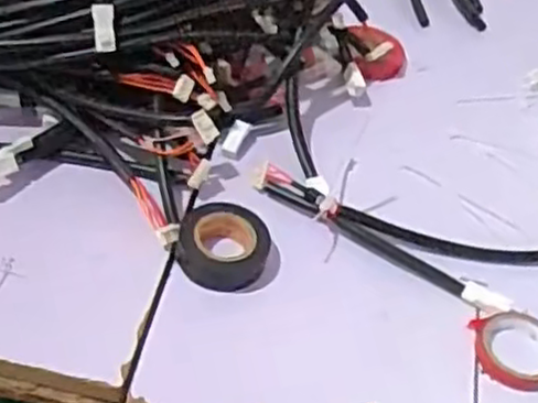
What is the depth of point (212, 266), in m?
0.454
